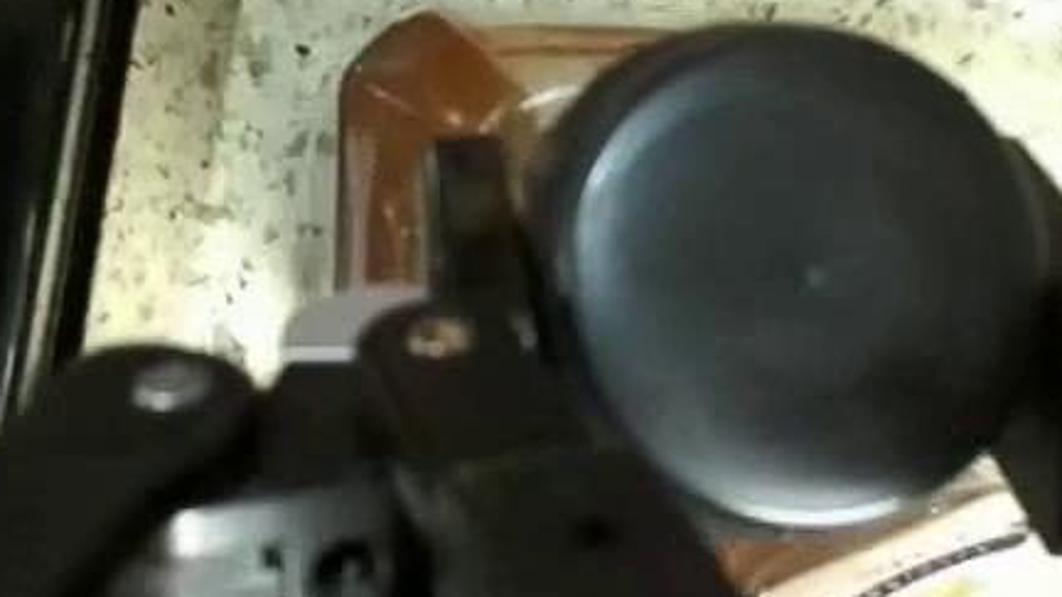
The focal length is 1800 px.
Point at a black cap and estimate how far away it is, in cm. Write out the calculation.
Location: (792, 278)
Edge pixels: (602, 72), (982, 452)
Apparent size = √((982 - 602)² + (452 - 72)²) = 537 px
Real size ≈ 4.3 cm
Distance = focal length × real size / apparent size = 1800 × 4.3 / 537 = 14.4 cm
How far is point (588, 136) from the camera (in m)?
0.146
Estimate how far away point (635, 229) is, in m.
0.143
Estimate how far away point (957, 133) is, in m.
0.148
